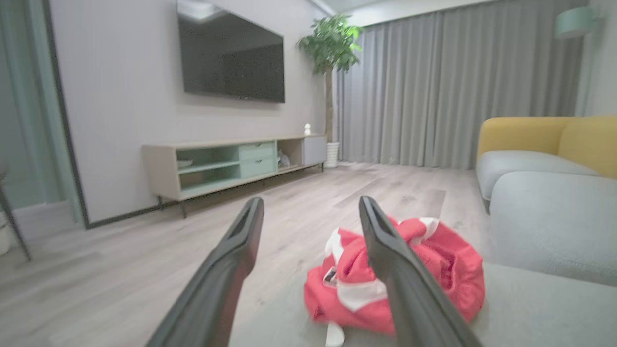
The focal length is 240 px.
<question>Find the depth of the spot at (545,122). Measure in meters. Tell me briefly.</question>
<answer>The spot at (545,122) sits about 2.12 meters away.</answer>
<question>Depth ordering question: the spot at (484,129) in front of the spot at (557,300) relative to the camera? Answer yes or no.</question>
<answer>No.</answer>
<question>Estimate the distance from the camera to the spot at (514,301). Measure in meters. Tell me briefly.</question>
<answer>Roughly 0.31 meters.</answer>
